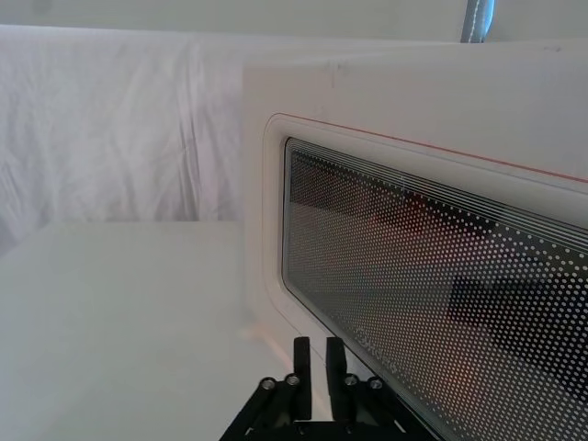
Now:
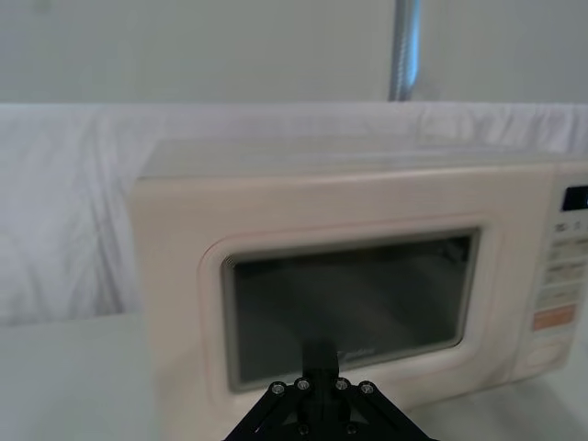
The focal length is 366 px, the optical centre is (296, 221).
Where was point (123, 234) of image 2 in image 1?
[204, 154]
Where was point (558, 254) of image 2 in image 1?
out of view
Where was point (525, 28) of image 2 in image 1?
out of view
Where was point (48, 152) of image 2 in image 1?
[148, 73]
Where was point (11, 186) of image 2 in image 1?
[117, 103]
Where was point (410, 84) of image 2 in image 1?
[483, 33]
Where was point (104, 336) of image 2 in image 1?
[188, 234]
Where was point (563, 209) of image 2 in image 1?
out of view
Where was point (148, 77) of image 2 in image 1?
[228, 18]
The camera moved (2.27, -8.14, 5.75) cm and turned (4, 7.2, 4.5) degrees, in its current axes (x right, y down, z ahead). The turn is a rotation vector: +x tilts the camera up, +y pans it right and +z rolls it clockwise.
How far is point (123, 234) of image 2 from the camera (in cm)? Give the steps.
In image 1: (204, 154)
Lens distortion: small
Without the rotation = (204, 154) rotated by (-4, -7.2, -4.5) degrees = (150, 187)
Disparity in y = 187 - 234 = -47 px
Pixels from centre = 187 - 221 = -34 px
Depth = (focal length * move down - pixels from centre * move ahead) / disparity = (366 * (-8.14) - (-34) * 5.75) / (-47) = (-2979.24 - (-195.5)) / (-47) = -2783.74 / (-47) = 59.2 cm
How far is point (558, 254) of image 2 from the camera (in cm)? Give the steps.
In image 1: out of view, so can't triangulate
Depth by eye: about 35.6 cm
